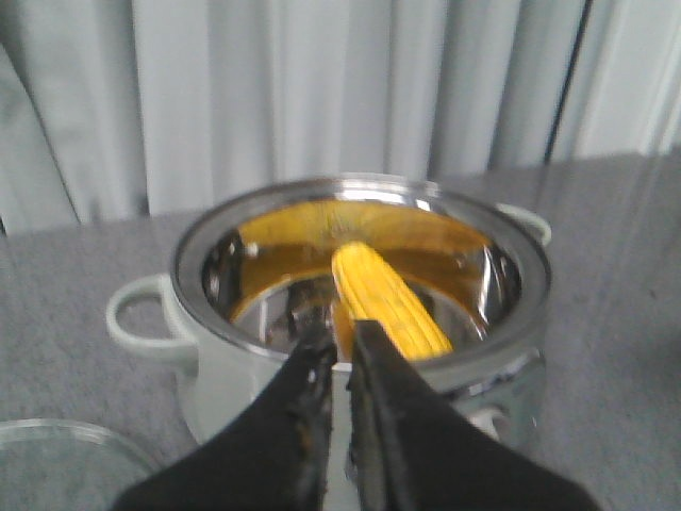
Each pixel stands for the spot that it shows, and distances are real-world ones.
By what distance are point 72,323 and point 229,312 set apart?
0.195m

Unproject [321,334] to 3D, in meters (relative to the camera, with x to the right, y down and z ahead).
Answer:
(-0.004, 0.021, 0.109)

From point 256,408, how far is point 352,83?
0.627 metres

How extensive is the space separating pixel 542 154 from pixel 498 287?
21.43 inches

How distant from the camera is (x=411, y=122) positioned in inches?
29.09

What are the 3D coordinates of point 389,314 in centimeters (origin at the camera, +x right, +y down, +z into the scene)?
(3.3, 5.4, 35.2)

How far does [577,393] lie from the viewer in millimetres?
433

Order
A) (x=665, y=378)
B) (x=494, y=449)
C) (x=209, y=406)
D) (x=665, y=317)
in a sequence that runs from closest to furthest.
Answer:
(x=494, y=449), (x=209, y=406), (x=665, y=378), (x=665, y=317)

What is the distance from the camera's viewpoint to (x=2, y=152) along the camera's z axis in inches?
22.68

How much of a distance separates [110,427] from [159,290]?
0.442ft

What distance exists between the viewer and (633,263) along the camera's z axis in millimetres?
619

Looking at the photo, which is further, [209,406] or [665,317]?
[665,317]

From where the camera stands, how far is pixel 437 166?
2.652ft

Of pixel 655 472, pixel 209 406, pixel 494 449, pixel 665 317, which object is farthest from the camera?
pixel 665 317

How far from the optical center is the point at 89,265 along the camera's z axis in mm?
576

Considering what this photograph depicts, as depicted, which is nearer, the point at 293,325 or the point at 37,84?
the point at 293,325

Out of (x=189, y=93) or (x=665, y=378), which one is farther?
(x=189, y=93)

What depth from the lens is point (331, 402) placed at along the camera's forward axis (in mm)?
99

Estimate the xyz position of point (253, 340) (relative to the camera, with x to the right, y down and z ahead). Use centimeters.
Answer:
(-4.4, 5.3, 26.4)

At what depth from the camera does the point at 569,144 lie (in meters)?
0.859

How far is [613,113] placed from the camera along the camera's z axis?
84.9cm

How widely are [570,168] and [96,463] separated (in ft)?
2.693

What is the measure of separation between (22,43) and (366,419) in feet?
2.082
